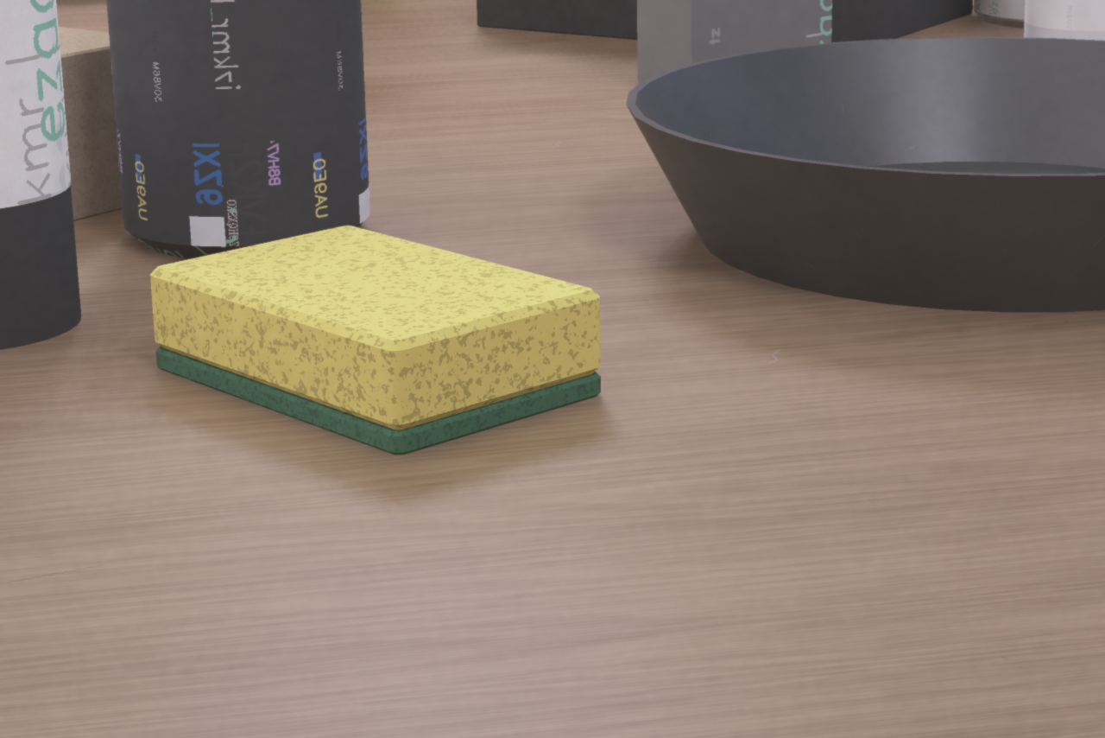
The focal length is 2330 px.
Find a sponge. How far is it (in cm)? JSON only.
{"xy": [377, 336], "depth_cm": 55.6}
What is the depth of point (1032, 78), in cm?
84.9
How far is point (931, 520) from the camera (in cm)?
51.0
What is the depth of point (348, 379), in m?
0.56
